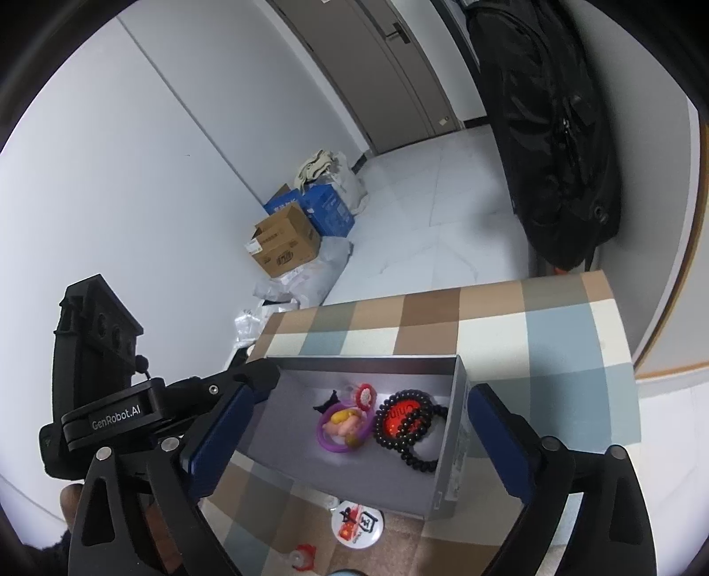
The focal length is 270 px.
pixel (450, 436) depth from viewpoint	12.6cm
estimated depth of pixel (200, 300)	96.5cm
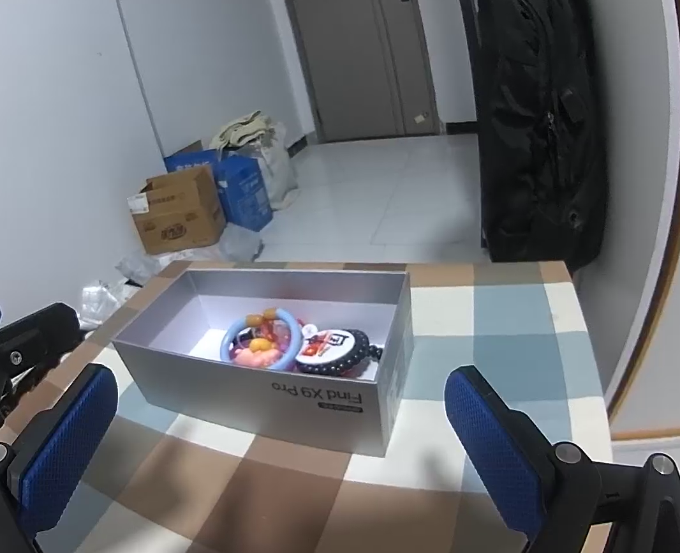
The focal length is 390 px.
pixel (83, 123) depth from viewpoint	95.5cm
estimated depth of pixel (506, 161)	43.9cm
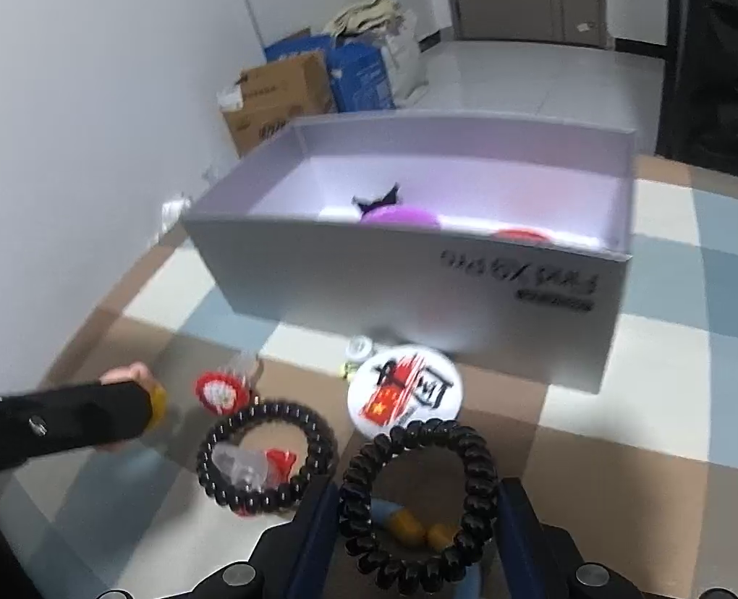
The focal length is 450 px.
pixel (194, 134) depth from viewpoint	109.4cm
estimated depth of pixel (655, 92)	133.0cm
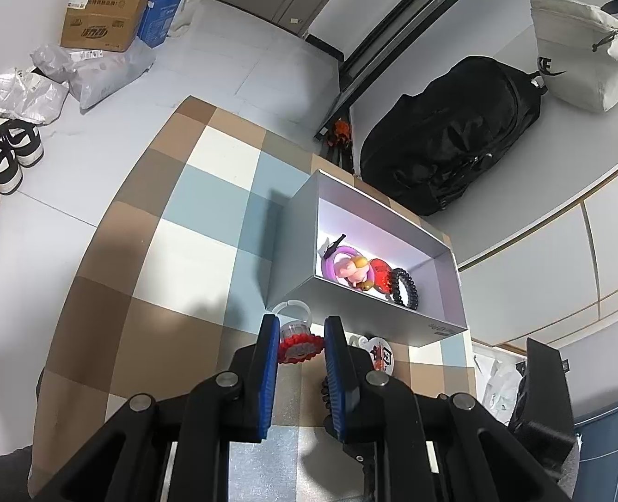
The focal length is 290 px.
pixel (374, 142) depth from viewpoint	63.9cm
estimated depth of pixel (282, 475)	14.4cm
